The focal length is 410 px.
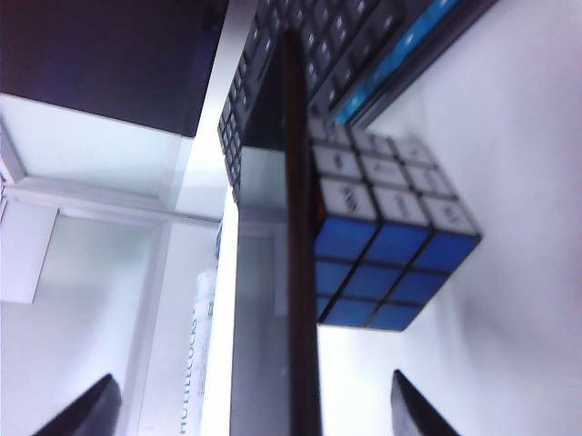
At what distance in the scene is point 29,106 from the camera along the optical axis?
1.876ft

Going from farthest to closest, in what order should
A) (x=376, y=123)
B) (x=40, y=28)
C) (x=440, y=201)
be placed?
(x=40, y=28), (x=376, y=123), (x=440, y=201)

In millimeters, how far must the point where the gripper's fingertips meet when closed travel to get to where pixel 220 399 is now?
434

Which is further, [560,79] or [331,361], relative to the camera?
[331,361]

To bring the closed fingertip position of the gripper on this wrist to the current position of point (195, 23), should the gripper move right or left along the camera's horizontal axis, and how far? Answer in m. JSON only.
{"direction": "left", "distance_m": 0.066}

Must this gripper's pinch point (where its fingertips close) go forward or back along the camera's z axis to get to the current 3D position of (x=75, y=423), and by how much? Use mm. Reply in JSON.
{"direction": "back", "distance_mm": 19}

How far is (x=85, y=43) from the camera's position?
0.33 meters

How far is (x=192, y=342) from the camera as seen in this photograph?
0.68 meters

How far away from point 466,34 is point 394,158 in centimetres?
6.1

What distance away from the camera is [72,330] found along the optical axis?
72.3 centimetres

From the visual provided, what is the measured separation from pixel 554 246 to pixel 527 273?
1.2 centimetres

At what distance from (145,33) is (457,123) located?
255 millimetres

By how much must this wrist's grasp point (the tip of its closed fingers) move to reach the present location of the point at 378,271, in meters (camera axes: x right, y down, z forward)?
(0.039, -0.017, 0.056)

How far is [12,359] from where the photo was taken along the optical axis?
67.6 cm

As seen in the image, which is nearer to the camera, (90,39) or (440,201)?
(440,201)

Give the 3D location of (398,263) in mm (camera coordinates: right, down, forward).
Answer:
(37, 17, 150)

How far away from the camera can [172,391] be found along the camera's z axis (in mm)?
731

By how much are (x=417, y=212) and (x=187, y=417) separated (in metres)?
0.60

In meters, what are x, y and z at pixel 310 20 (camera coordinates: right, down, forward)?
(0.009, -0.121, 0.256)

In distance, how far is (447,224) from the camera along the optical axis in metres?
0.15

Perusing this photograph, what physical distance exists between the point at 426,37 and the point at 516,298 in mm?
114

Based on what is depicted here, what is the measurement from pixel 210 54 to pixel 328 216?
0.848 feet

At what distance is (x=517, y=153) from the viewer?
139mm

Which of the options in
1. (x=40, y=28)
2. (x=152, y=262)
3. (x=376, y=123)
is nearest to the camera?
(x=376, y=123)

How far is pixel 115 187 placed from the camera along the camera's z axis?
0.78 meters

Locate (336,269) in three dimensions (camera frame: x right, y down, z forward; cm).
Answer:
(1.5, 1.9, 14.7)

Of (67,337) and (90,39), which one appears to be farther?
(67,337)
